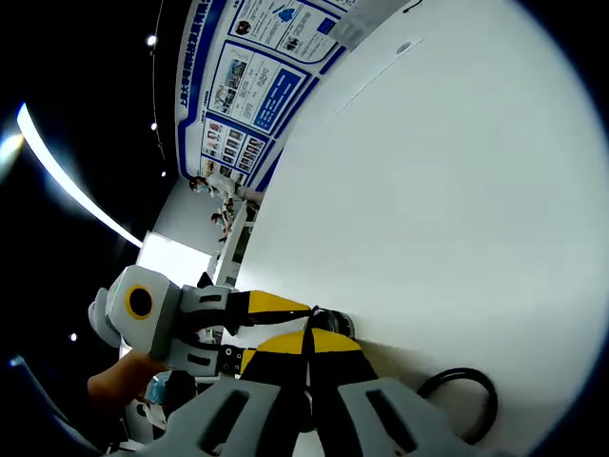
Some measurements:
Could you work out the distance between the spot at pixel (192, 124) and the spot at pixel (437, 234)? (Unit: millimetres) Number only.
3441
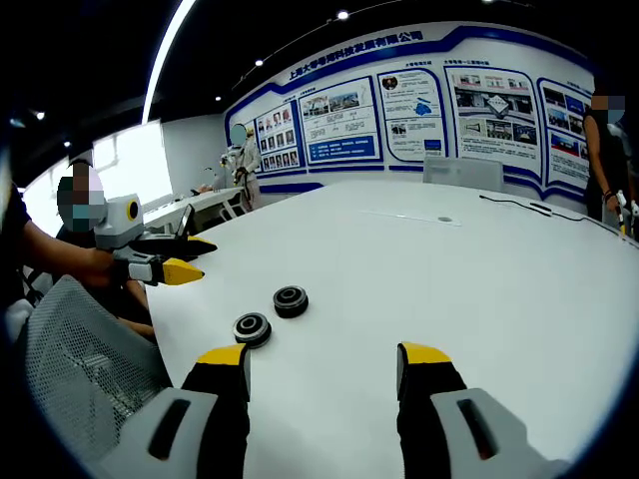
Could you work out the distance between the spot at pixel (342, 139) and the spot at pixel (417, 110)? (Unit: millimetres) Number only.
1008
